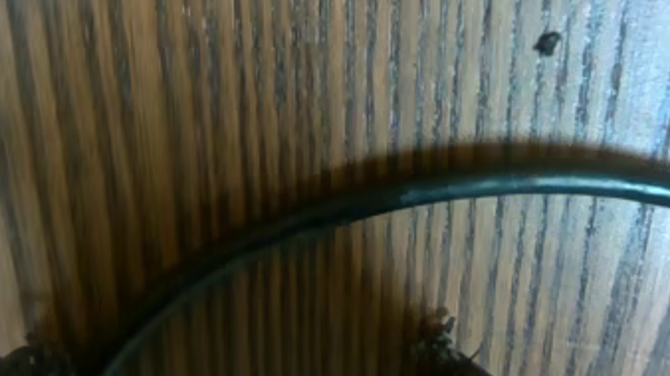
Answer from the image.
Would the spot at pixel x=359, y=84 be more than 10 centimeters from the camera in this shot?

no

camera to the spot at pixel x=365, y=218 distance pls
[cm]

It's about 8.9 centimeters away.

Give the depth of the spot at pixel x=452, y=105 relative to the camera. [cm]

About 8.3 centimeters from the camera.

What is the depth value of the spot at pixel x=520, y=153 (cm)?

The depth is 8.6 centimeters.

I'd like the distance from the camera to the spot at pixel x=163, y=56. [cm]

It's about 7.8 centimeters away.

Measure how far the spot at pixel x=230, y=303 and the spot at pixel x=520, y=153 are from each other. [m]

Best guess: 0.045 meters.

